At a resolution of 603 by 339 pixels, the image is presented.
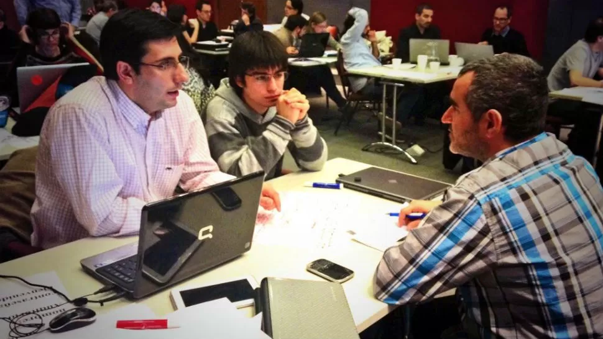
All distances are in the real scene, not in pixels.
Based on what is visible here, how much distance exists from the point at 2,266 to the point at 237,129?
1.02 meters

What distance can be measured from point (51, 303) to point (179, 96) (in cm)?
97

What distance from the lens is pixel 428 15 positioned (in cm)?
661

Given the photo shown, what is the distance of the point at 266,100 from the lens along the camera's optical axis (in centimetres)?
224

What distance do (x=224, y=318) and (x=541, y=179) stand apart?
80cm

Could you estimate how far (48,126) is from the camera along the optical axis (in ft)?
5.51

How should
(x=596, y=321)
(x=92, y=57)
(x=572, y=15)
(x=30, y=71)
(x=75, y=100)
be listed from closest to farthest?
(x=596, y=321), (x=75, y=100), (x=30, y=71), (x=92, y=57), (x=572, y=15)

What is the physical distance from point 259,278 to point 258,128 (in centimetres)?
100

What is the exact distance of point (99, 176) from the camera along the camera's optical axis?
159cm

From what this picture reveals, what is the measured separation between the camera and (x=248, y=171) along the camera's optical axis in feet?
6.95

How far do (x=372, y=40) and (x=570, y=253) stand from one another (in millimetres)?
5862

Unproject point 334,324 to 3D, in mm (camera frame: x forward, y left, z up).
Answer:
(1183, -70, -333)

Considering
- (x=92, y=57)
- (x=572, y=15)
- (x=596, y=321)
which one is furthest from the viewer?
(x=572, y=15)

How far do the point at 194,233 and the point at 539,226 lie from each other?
805 mm

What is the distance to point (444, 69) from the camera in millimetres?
5332

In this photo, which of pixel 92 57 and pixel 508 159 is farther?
pixel 92 57

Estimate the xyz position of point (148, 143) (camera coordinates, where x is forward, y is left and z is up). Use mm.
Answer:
(1812, 505, 87)

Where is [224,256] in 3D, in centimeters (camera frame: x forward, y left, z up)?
(149, 21, -23)

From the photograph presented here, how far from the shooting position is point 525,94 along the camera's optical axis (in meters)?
1.35

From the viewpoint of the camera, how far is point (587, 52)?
491 centimetres

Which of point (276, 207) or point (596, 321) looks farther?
point (276, 207)

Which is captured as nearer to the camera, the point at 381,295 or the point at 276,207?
the point at 381,295

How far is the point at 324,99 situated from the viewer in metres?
7.92
